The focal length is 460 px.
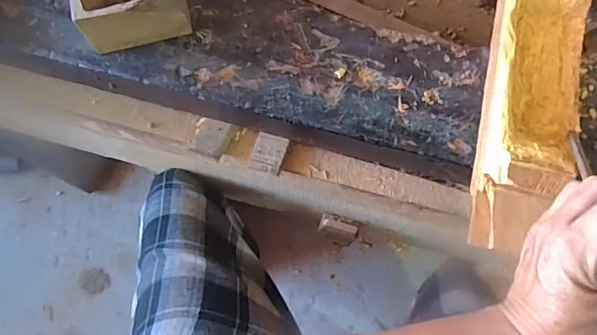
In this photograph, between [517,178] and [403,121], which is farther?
[403,121]

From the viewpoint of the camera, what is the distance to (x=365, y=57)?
465mm

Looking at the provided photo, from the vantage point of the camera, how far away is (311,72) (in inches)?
18.09

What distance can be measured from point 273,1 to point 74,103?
251 millimetres

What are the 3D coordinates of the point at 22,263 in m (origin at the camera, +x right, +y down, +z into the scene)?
(-0.614, 0.210, 1.071)

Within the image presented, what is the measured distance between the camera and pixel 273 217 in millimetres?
1061

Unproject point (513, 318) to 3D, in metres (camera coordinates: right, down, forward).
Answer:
(0.143, 0.099, 0.318)

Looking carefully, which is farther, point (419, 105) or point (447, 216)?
point (447, 216)

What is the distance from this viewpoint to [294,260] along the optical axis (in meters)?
1.072

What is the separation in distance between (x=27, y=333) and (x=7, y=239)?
21.0 centimetres

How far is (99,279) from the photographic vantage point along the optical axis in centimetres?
108.0

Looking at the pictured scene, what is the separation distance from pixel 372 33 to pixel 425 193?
0.177m

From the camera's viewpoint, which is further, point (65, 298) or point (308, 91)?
point (65, 298)

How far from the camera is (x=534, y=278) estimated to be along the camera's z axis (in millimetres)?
312

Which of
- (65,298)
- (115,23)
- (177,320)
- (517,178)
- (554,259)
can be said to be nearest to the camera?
(554,259)

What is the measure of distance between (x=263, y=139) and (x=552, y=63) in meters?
0.303

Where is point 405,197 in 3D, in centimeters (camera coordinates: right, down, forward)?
(11.3, 2.9, 49.1)

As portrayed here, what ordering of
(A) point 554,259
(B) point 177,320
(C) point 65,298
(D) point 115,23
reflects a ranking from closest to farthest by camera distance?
(A) point 554,259, (D) point 115,23, (B) point 177,320, (C) point 65,298

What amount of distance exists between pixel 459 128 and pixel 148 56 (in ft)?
1.044

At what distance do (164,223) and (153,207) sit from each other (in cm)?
4.5

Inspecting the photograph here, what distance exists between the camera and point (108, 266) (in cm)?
109.3

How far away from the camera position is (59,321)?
1059 mm

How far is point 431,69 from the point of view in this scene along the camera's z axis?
18.25 inches
